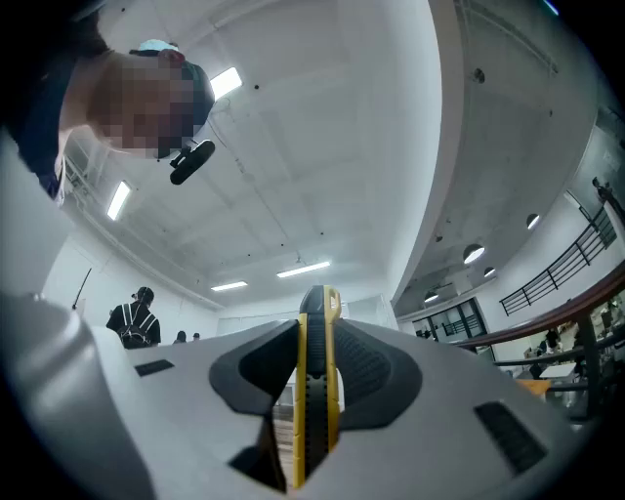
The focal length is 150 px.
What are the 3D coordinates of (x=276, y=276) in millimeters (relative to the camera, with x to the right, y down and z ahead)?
(-1258, 955, 4679)

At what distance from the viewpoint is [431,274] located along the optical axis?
5.204m

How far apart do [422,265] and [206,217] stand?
6590mm

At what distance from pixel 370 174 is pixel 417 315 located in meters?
5.937

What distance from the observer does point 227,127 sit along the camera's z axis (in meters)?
1.729

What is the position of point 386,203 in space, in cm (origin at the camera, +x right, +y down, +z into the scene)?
(114.2, -71.1, 220.3)

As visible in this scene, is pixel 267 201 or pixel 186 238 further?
pixel 186 238

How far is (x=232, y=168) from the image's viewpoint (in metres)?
2.272

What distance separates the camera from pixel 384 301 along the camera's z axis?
3.335 m

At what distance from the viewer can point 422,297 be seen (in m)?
5.084

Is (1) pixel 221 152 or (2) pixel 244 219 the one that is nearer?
(1) pixel 221 152

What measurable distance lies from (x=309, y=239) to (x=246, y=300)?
121.26 inches

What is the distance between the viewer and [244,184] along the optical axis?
253.2cm

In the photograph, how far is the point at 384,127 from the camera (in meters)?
1.365

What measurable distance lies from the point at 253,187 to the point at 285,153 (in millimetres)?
911

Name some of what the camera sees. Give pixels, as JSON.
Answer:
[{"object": "yellow-and-black utility knife", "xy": [314, 410]}]

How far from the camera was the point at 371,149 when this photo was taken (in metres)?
2.007
